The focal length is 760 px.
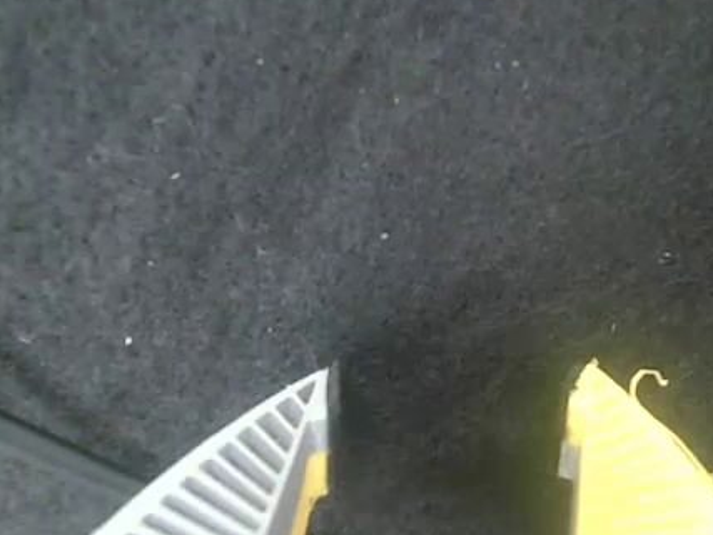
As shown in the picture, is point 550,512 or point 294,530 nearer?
point 294,530

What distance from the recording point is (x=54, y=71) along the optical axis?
113 mm

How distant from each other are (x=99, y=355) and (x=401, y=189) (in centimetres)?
5.5

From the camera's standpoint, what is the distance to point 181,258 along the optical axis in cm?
12.0

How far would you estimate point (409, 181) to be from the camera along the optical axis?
0.116m

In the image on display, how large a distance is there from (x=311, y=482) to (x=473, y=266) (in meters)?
0.042

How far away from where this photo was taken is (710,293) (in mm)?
120

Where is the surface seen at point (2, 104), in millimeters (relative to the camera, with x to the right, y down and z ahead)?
(-51, -23, 115)

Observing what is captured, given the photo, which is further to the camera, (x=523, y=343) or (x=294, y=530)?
(x=523, y=343)

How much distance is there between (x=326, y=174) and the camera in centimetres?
11.6

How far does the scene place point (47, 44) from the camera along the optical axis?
112mm

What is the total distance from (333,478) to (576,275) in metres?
0.053

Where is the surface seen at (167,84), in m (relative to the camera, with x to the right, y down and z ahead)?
(-0.027, -0.026, 0.113)

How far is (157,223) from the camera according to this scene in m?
0.118

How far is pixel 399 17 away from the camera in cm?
11.1

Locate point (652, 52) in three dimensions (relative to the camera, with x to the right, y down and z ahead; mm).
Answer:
(44, -32, 111)

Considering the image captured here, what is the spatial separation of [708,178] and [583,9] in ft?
0.107

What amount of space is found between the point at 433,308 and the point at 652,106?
1.79 inches

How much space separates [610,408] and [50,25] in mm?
97

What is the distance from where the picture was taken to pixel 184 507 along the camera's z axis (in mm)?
88
